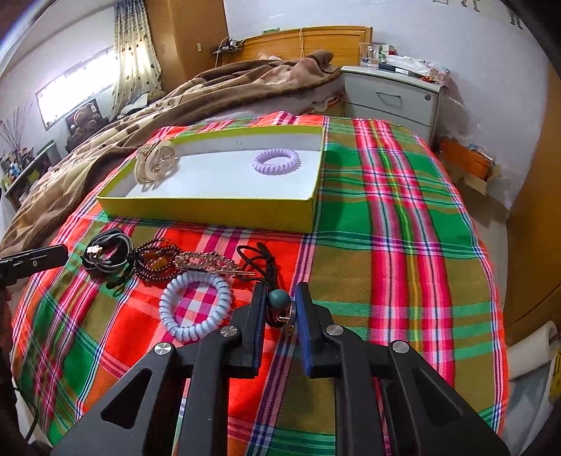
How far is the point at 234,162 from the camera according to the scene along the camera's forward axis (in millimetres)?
259

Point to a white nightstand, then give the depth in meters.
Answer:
(393,95), 0.595 meters

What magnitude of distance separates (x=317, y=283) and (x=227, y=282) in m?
0.063

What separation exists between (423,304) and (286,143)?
239 millimetres

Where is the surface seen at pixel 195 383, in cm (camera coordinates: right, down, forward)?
(-2.5, 4.5, 5.1)

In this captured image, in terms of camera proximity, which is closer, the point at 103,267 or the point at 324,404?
the point at 324,404

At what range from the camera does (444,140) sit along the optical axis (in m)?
0.702

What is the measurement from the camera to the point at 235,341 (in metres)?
0.073

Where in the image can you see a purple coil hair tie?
(276, 160)

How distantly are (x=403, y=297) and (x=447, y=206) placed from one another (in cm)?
12.6

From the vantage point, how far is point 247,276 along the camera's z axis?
14.6 cm

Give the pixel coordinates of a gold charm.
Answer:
(105, 254)

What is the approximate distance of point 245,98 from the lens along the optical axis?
0.554m

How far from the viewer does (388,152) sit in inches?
9.86

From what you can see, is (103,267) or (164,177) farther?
(164,177)

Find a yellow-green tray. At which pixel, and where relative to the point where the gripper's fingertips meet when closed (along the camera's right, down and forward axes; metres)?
[210,210], offset (-0.057, -0.057, 0.042)

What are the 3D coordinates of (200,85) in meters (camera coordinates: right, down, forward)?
(-0.494, -0.939, 1.041)

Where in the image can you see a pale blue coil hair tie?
[195,309]

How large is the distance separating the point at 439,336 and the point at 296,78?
0.913 metres

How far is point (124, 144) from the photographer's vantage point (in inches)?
18.88

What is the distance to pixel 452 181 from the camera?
2.499 feet

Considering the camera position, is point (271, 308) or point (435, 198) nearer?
point (271, 308)

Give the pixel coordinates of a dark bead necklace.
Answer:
(154, 261)
